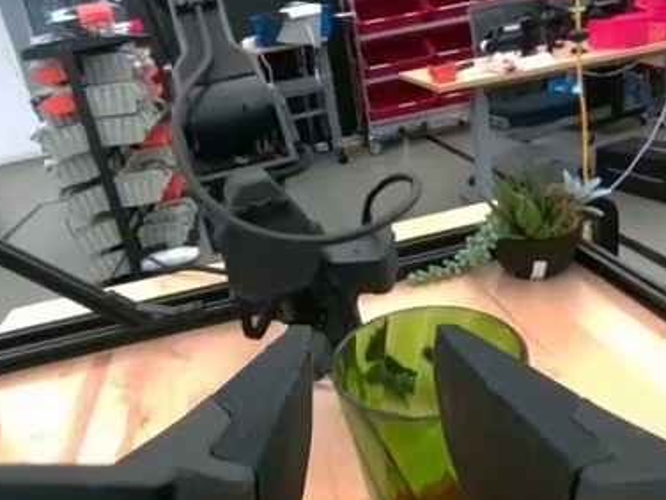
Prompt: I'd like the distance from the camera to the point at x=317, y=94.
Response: 3.91 meters

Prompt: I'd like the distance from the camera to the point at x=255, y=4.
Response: 3.63 meters

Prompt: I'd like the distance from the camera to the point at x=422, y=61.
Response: 3.67 meters

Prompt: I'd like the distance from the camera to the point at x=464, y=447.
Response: 0.09 meters

